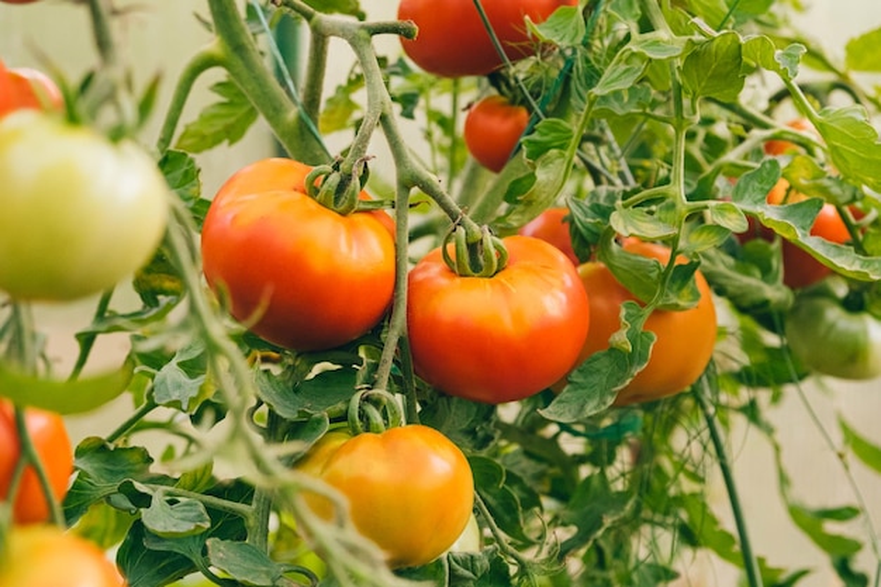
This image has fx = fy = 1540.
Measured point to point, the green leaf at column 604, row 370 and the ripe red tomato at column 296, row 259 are sixteen centimetres apart.
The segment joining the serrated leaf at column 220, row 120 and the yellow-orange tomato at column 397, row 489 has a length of thirty-four centimetres.
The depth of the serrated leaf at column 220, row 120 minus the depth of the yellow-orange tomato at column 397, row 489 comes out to twenty-eight centimetres.
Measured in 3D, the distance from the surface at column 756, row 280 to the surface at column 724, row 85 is twenty-one centimetres.
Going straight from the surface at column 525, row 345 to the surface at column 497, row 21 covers twenty centimetres.
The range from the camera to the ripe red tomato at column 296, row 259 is fifty-nine centimetres.
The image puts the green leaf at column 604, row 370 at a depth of sixty-seven centimetres.
